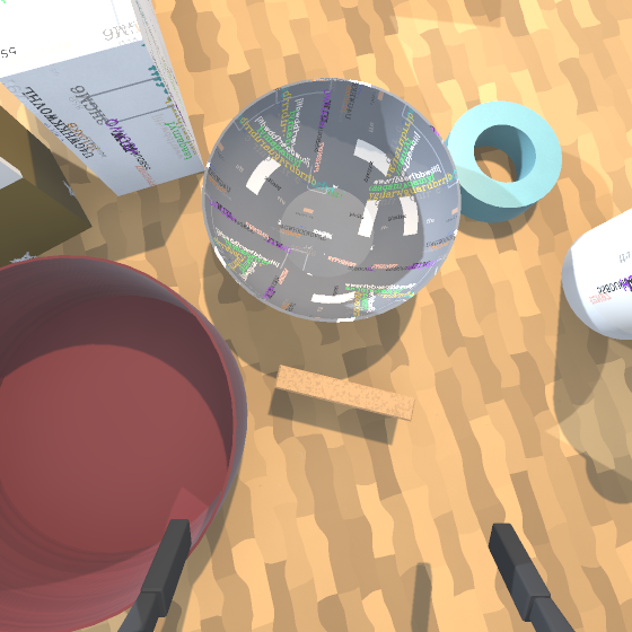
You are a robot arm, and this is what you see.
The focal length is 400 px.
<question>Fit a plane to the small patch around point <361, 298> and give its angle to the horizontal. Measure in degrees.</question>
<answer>55°</answer>
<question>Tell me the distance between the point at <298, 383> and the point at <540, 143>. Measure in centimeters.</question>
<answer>17.2 cm</answer>
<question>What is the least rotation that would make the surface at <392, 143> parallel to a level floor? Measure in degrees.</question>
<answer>58°</answer>
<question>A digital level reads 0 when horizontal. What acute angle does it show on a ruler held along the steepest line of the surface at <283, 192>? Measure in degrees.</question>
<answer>46°</answer>
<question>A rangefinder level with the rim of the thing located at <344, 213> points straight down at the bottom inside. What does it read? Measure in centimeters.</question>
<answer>4.3 cm</answer>
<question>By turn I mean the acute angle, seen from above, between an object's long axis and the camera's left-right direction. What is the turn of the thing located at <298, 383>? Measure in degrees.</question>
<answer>14°</answer>
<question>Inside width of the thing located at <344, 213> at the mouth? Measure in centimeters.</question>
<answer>10.7 cm</answer>
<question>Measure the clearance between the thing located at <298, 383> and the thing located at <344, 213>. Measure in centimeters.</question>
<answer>2.5 cm</answer>
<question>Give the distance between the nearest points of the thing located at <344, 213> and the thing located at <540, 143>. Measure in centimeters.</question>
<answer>2.2 cm</answer>
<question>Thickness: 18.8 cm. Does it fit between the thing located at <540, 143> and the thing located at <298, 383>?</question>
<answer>No</answer>
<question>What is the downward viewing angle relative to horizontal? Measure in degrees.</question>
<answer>81°</answer>
